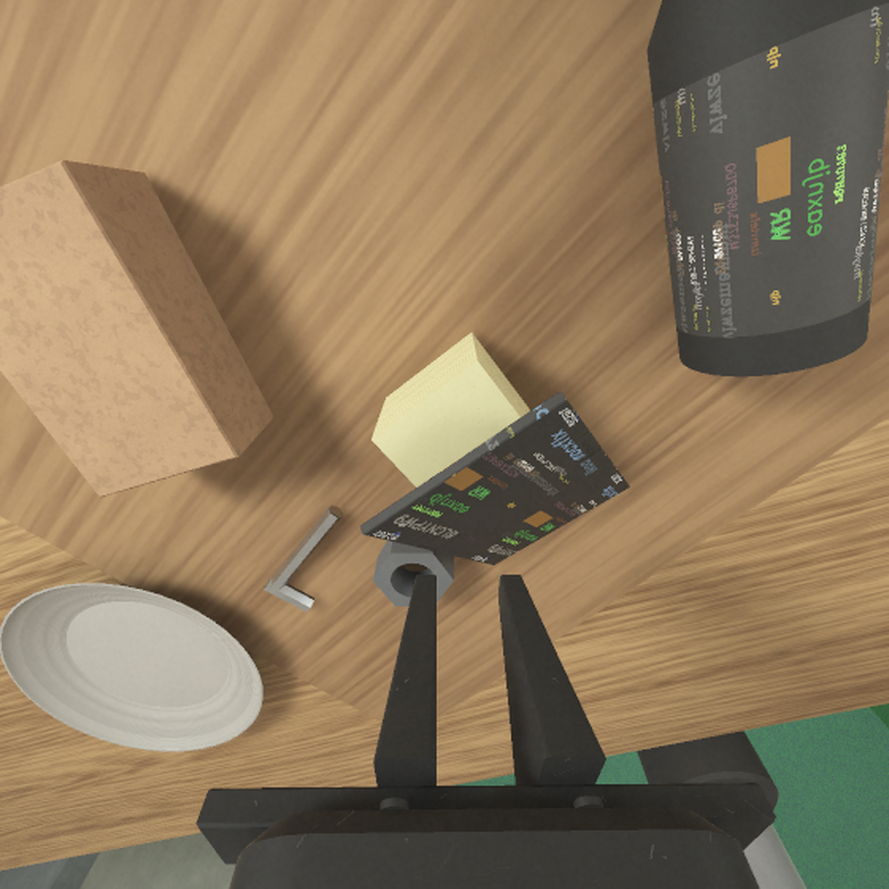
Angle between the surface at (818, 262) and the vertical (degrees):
87
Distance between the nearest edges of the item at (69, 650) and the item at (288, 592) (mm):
33
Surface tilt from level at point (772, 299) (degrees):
27
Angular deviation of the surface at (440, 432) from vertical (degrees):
90
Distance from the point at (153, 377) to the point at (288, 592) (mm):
151
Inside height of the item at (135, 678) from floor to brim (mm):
14
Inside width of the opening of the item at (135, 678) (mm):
159
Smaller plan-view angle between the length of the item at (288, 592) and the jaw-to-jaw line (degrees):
53
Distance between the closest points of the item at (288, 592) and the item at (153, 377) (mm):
56
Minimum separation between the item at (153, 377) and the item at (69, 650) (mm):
81
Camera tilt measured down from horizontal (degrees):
63
